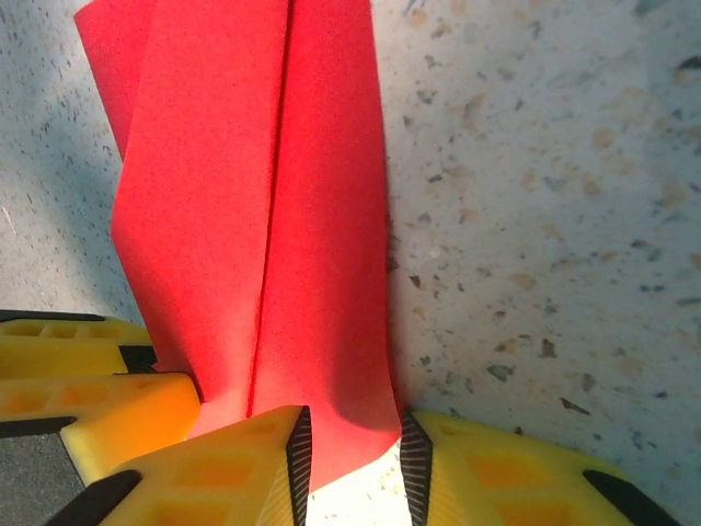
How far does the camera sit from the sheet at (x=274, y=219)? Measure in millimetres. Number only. 94
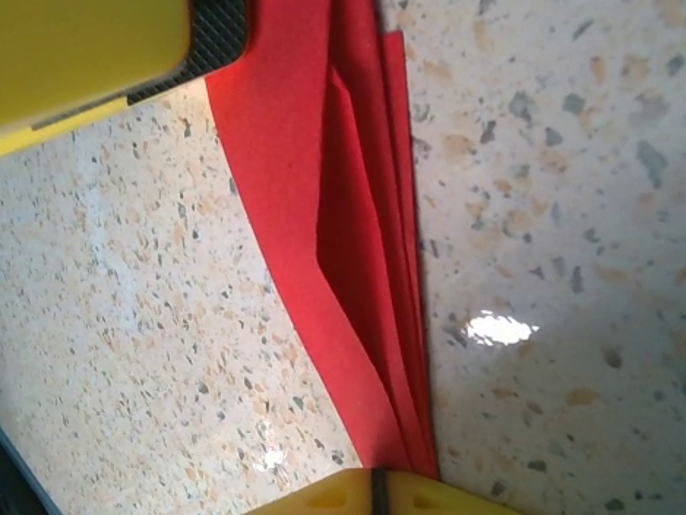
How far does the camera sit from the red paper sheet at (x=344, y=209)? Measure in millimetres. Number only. 83
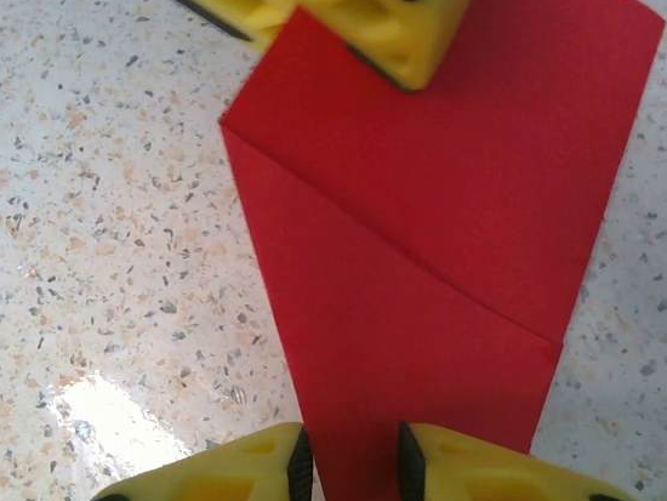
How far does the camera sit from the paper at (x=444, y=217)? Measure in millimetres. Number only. 122
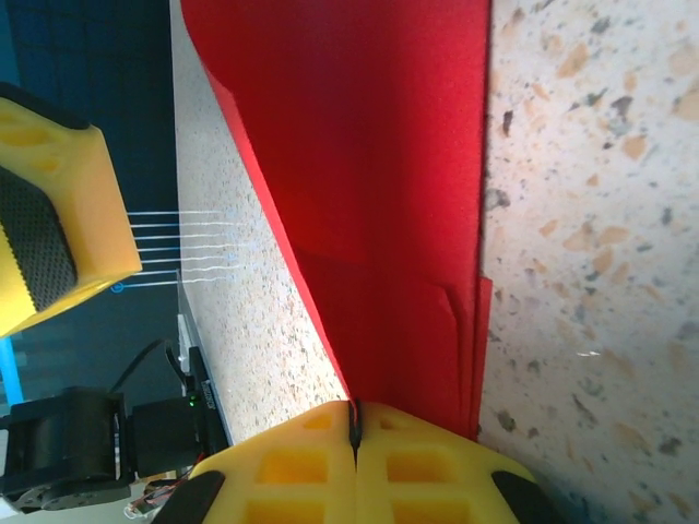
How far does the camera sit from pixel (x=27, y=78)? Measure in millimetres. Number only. 509
